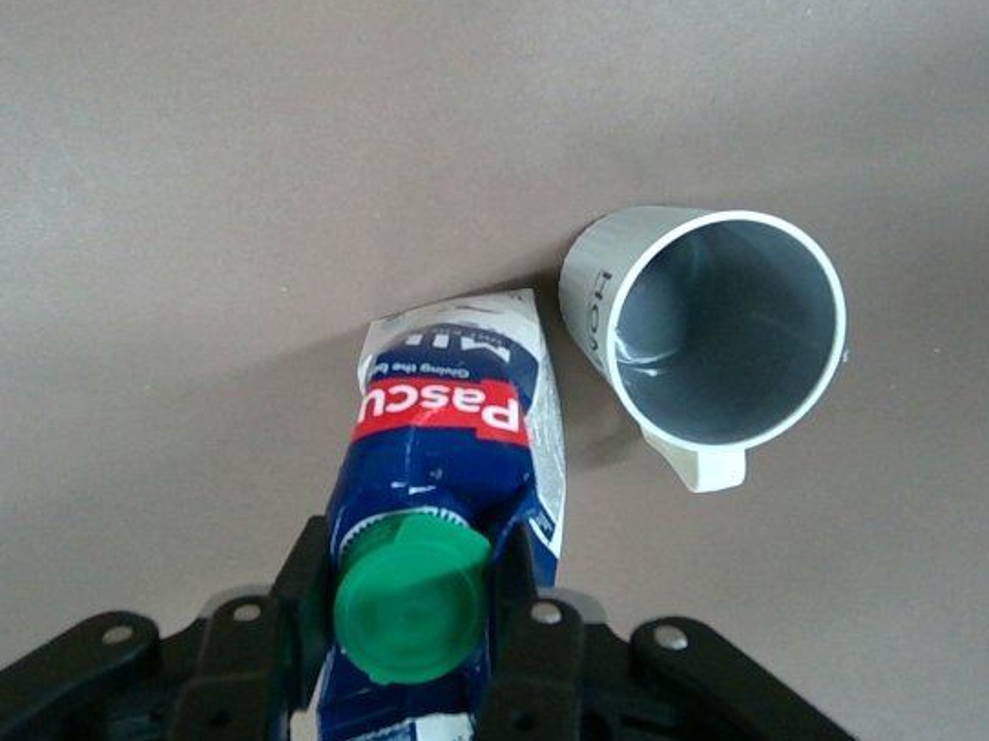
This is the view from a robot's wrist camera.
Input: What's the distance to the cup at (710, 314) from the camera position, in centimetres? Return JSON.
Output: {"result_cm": 31.5}
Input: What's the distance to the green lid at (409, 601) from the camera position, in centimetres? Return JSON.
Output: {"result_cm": 13.3}
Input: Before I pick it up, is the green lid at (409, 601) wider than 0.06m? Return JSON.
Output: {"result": false}
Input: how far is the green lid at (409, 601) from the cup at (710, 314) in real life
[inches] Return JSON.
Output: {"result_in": 8.9}
